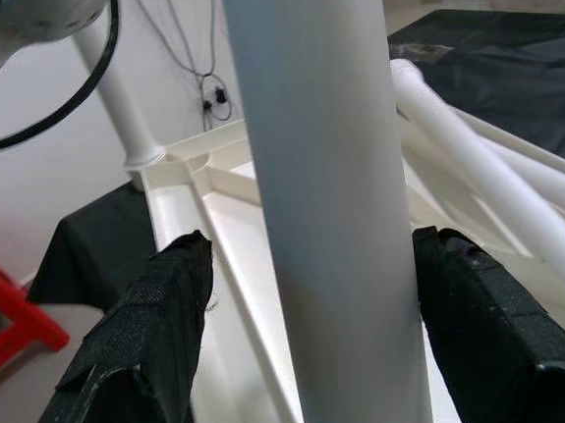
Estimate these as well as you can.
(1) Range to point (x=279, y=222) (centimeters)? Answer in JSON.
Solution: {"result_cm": 8.4}
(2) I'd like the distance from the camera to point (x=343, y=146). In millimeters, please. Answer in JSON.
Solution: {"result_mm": 78}
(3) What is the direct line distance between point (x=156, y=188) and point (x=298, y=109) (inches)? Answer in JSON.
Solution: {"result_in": 15.1}
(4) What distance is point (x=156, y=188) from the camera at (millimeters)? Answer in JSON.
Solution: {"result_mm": 434}
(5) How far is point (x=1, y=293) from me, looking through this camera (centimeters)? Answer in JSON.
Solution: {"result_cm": 104.0}
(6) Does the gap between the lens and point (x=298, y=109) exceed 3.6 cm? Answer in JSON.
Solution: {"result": true}
